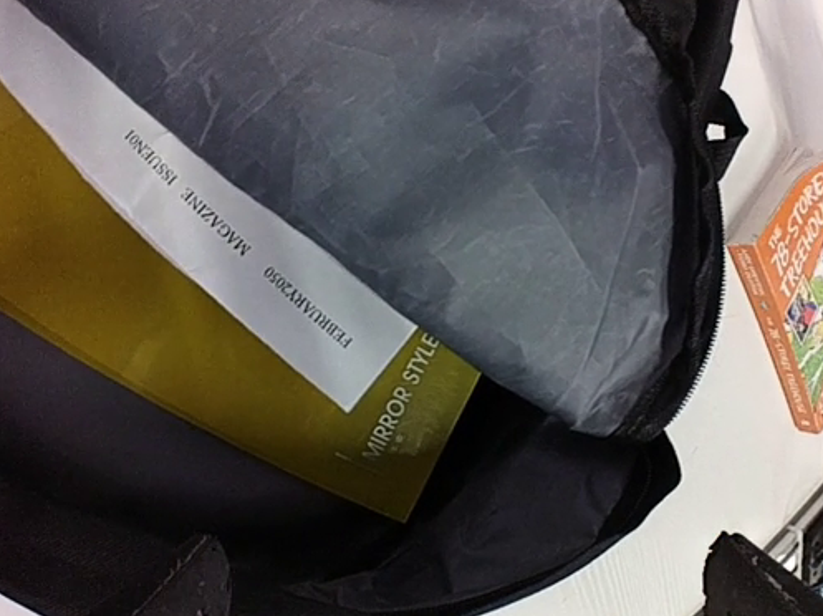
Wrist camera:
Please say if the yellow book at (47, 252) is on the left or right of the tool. I'm going with left.
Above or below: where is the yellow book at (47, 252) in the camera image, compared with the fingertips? In the camera image, the yellow book at (47, 252) is above the fingertips.
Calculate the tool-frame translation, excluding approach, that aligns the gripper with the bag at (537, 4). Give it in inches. Aligning the claw with the bag at (537, 4) in the gripper's frame takes 0.7in to the right and 3.8in up.
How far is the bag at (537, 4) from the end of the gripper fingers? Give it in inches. roughly 5.9in
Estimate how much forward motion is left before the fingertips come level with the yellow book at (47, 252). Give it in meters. 0.067m.
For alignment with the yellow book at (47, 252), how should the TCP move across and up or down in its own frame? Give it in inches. It's 5.2in to the left and 1.4in up in the gripper's frame.
